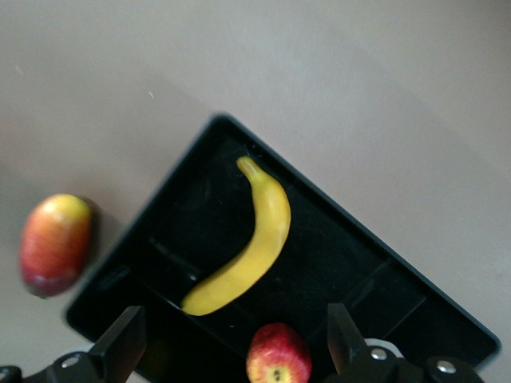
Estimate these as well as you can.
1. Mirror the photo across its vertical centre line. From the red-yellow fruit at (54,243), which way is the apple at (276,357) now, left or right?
left
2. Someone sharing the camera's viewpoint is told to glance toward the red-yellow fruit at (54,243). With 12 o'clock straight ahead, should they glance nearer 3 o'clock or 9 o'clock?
9 o'clock
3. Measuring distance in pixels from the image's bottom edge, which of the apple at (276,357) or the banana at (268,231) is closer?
the apple
